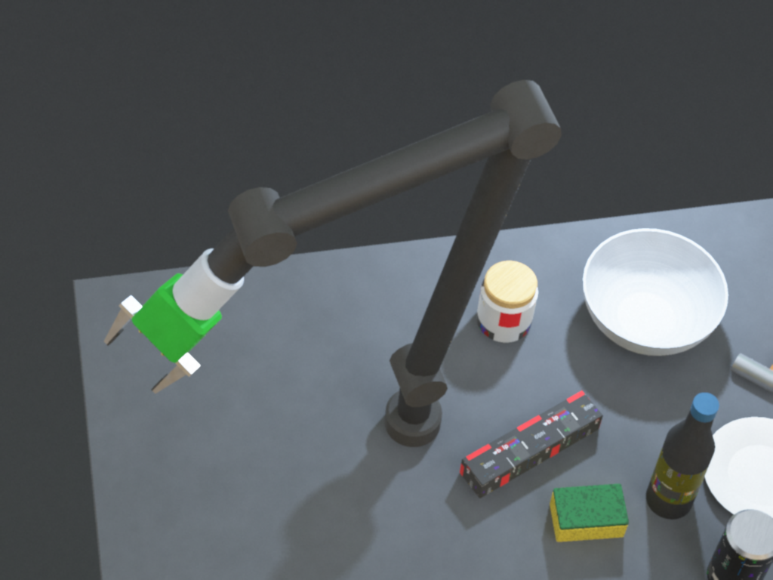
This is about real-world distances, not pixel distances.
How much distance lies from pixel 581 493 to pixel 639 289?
1.157ft

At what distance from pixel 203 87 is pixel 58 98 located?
309 mm

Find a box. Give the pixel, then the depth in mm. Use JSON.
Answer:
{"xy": [531, 444], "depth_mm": 2148}

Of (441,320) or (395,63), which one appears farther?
(395,63)

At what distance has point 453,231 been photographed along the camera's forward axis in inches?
137.14

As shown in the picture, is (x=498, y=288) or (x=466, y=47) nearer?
(x=498, y=288)

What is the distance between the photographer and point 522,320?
2.235 m

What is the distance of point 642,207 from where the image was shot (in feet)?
11.625

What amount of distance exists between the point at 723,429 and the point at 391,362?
1.468 ft

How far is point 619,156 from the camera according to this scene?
3.618m

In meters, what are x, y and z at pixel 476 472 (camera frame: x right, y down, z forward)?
(0.112, 0.227, 2.121)

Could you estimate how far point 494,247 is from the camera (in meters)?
2.366

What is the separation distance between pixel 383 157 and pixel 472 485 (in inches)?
22.43

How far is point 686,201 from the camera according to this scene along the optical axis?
3.558 metres

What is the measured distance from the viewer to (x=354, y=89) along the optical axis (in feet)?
12.108

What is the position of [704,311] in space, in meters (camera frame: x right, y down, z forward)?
(0.427, 0.029, 2.288)

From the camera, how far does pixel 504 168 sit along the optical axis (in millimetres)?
1777

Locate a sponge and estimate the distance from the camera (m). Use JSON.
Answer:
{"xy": [589, 512], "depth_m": 2.093}

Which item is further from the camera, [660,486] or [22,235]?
[22,235]
